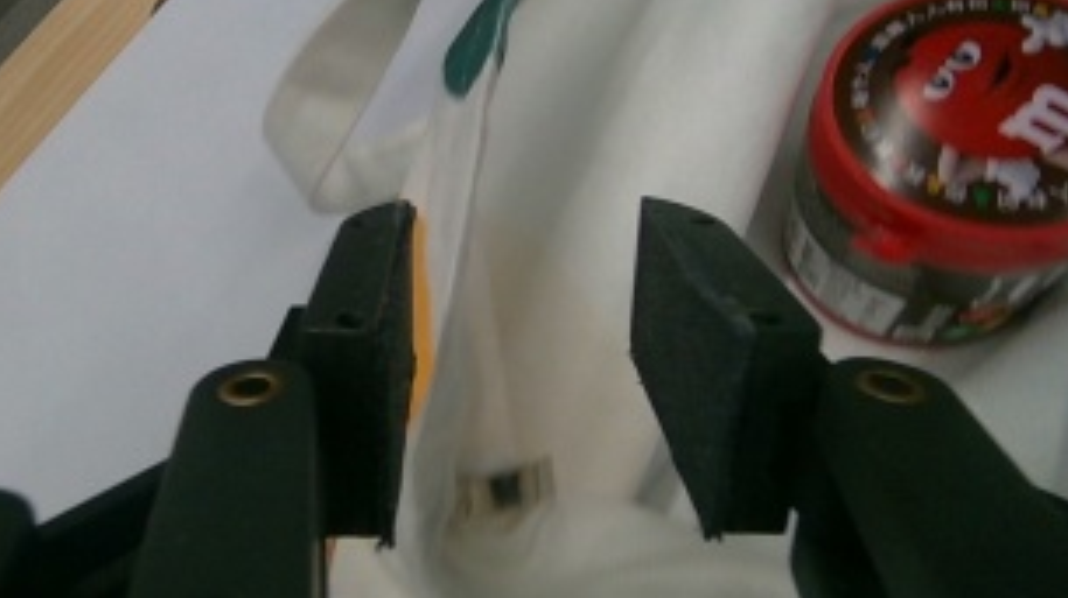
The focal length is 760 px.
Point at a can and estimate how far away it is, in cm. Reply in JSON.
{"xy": [985, 152], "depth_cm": 15.0}
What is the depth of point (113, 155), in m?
0.32
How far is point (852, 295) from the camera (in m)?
0.19
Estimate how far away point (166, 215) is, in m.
0.30
